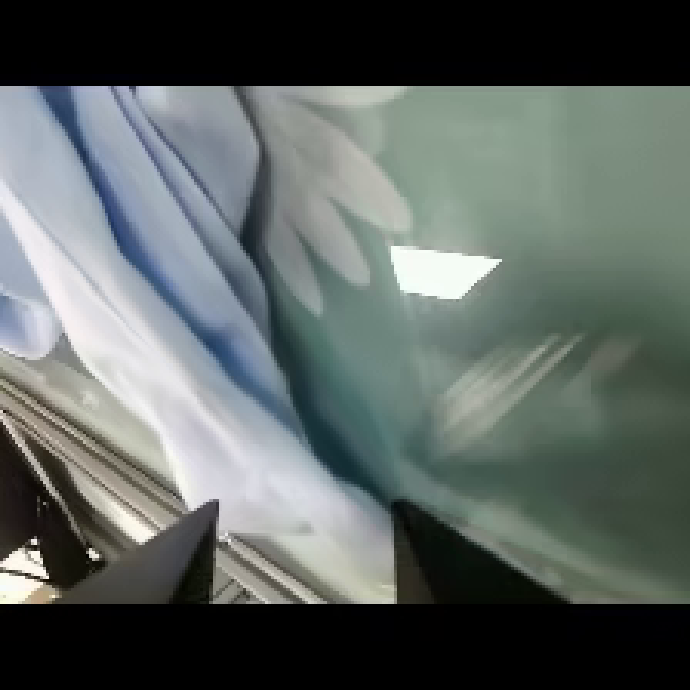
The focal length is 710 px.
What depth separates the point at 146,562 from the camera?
0.483 ft

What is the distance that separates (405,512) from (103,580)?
0.081 metres

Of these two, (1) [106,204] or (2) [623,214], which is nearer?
(2) [623,214]

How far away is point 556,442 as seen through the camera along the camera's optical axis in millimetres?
140

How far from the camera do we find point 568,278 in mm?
115

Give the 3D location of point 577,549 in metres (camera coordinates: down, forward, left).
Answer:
(0.037, 0.155, -0.061)

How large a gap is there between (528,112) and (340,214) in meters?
0.051

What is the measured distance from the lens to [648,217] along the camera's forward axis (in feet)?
0.326

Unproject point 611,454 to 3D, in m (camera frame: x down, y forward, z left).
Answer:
(0.013, 0.131, -0.058)

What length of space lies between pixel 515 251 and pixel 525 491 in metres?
0.061

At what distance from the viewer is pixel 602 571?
15.3cm

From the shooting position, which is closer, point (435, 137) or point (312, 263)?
point (435, 137)

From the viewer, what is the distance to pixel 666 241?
99mm

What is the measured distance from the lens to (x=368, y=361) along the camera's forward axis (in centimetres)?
17.3

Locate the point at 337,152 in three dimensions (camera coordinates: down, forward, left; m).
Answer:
(-0.045, 0.138, -0.007)

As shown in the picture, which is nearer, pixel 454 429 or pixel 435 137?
pixel 435 137

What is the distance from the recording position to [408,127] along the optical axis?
4.77 inches

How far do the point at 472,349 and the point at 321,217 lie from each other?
0.142ft

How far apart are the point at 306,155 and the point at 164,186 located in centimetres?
3.4

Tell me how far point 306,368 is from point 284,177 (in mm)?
59

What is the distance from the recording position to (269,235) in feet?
0.565
